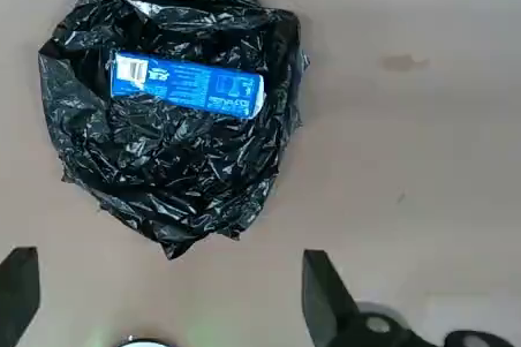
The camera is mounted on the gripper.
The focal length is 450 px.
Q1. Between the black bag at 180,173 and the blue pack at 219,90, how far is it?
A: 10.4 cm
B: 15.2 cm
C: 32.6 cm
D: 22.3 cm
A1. B

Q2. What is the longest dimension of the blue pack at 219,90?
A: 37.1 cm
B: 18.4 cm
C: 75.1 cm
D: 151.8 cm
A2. B

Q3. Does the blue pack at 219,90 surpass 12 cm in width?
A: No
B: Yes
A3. A

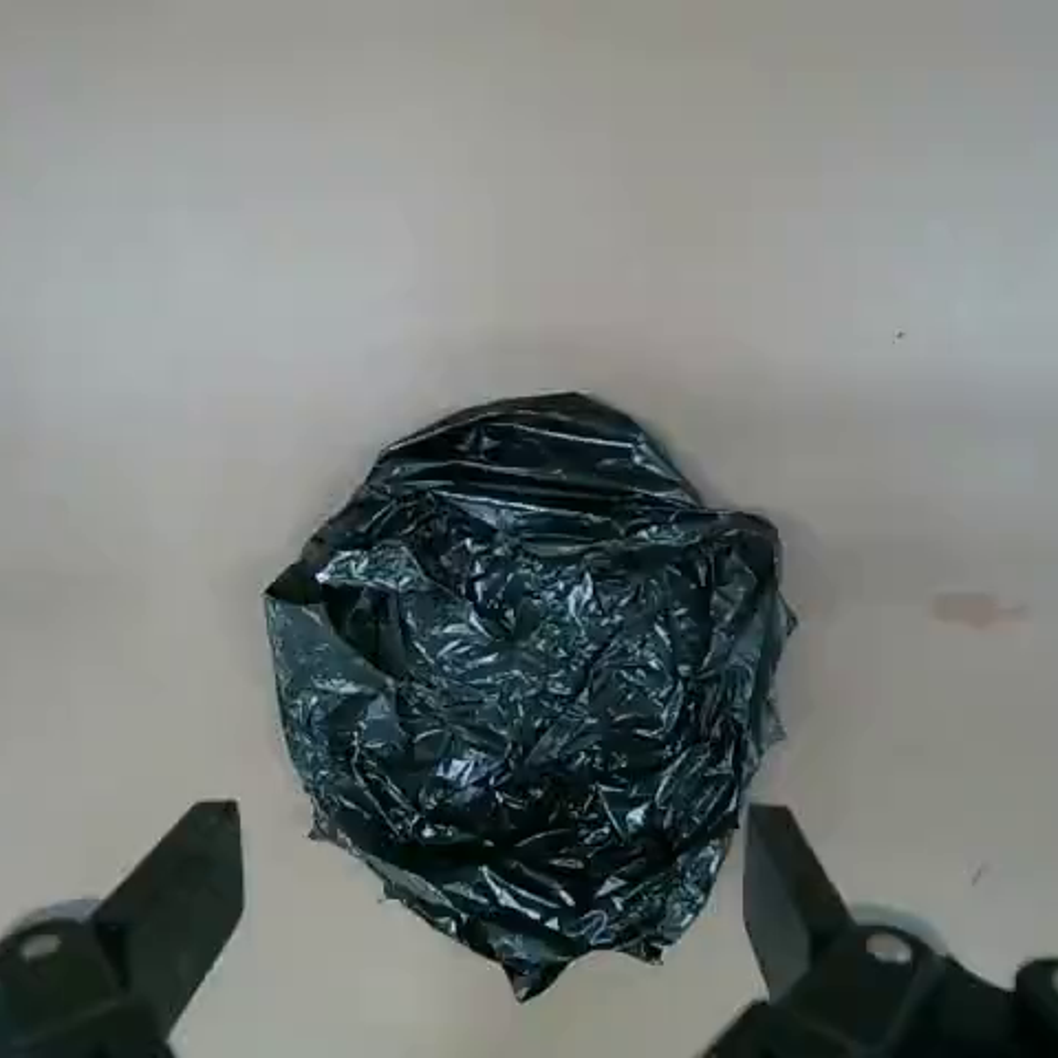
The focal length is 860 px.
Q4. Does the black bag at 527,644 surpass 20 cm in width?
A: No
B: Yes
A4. B

